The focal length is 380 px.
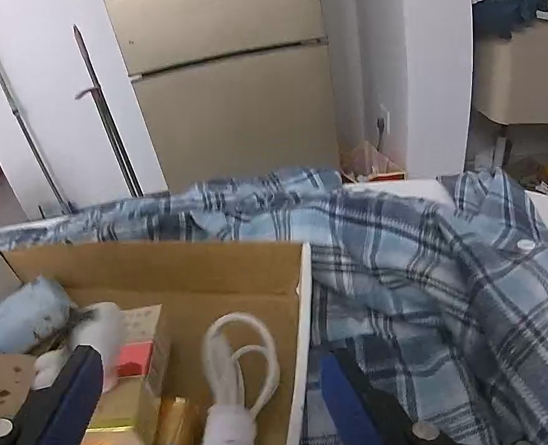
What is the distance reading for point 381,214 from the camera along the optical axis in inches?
9.45

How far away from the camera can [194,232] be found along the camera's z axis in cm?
27.1

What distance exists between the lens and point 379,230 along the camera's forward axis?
0.237m

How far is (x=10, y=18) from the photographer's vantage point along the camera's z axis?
1.111 meters

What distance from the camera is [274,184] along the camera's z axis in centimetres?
32.8

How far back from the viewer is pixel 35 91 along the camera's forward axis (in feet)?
4.338

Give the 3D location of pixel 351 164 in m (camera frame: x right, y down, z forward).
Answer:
(0.286, -0.213, 1.378)

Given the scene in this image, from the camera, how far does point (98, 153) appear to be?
1.540 metres

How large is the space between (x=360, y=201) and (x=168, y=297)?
0.463 feet

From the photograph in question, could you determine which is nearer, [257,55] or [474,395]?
[474,395]

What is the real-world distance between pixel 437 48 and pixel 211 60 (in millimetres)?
666

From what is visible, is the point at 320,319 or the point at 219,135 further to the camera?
the point at 219,135

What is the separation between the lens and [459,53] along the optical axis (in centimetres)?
99.8

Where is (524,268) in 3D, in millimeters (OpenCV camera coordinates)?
(140, 21, 177)

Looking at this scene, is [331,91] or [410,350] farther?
[331,91]

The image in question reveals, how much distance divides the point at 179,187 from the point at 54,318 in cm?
93.4

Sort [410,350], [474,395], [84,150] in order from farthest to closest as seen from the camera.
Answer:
[84,150], [410,350], [474,395]

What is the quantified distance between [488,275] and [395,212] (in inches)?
3.04

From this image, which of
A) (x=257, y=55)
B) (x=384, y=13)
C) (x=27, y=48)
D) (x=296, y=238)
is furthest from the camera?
(x=27, y=48)

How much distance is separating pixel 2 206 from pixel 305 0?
86.71 inches

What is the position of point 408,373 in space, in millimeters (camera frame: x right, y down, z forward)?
(72, 75, 178)

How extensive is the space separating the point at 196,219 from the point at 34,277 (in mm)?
138

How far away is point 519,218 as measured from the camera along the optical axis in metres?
0.246
